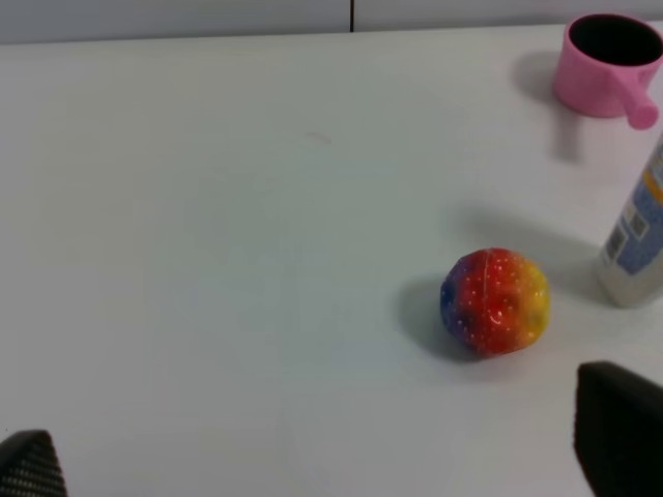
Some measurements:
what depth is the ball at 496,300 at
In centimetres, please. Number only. 37.0
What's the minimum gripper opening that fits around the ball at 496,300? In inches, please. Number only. 2.5
